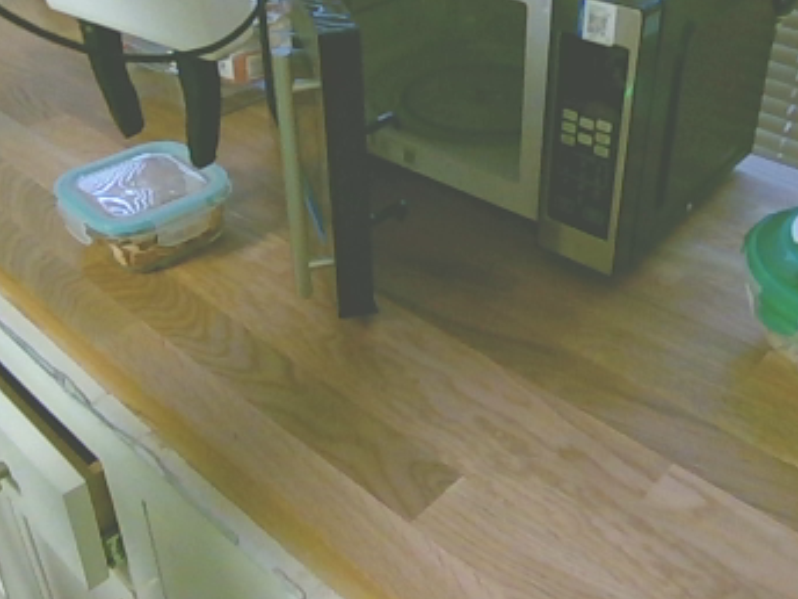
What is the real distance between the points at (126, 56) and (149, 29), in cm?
8.7
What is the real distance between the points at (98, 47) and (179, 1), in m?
0.130
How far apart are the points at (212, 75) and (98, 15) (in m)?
0.095
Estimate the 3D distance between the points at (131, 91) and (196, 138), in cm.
9.1
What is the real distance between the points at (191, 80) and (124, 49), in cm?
9.8
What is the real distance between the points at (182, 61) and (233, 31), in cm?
5.8
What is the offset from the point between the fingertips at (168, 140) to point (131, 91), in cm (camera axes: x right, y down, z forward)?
-3.1, -3.8, 0.8
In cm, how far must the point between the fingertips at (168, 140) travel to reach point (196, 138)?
5.5
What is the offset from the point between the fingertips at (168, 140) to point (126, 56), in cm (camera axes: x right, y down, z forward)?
-3.1, -6.3, -0.4
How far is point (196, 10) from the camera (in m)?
0.574
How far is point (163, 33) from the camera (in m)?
0.607
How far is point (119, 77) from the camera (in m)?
0.690
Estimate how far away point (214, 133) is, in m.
0.661
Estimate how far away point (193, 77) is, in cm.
62.0
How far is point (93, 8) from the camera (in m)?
0.644
